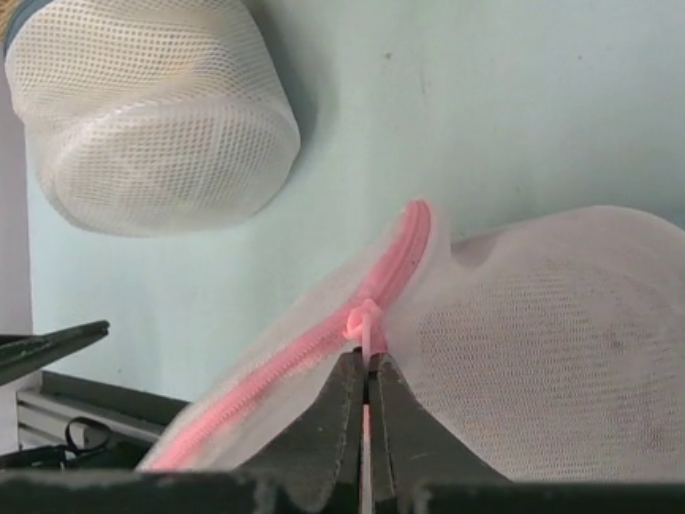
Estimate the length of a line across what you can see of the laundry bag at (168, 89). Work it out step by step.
Physical size ≈ 15.7 cm
Edge pixels: (26, 132), (269, 59)
Size in pixels = √((269 − 26)² + (132 − 59)²) = 254 px
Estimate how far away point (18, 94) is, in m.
0.394
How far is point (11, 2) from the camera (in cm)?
52.9
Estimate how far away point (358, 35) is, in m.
0.399
